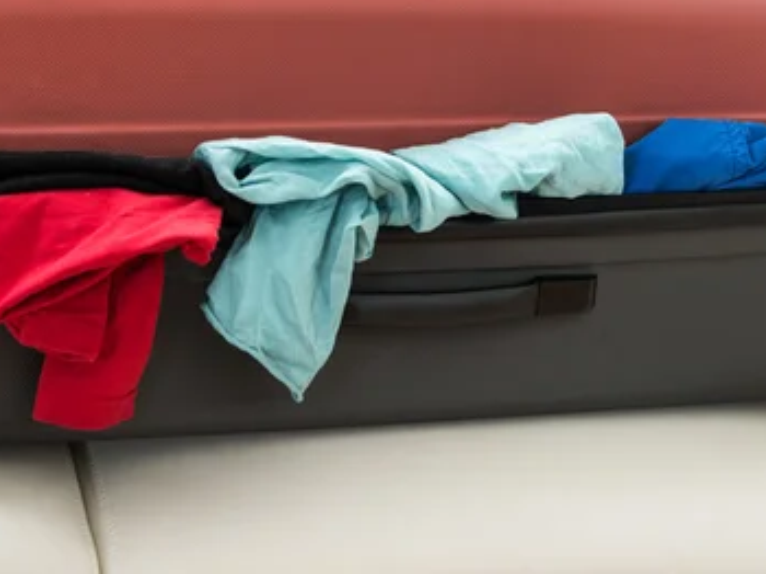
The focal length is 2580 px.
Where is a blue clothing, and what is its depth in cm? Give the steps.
Position in the image: (366, 198)
Endpoints: (209, 290), (611, 119)
Span in pixels = √((611 - 209)² + (290 - 119)²) = 437 px
True span ≈ 28.8 cm
Distance from the camera = focal length · true span / span in pixels = 2580 · 28.8 / 437 = 170.0 cm
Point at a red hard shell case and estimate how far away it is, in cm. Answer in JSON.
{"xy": [318, 36], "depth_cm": 173.2}
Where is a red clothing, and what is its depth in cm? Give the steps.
Position in the image: (77, 285)
Endpoints: (27, 193), (134, 412)
Span in pixels = √((134 - 27)² + (412 - 193)²) = 244 px
True span ≈ 15.5 cm
Distance from the camera = focal length · true span / span in pixels = 2580 · 15.5 / 244 = 163.9 cm
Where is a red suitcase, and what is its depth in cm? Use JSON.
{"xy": [322, 82], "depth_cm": 174.0}
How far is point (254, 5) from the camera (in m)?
1.719
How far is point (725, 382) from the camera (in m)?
1.847
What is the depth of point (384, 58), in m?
1.749
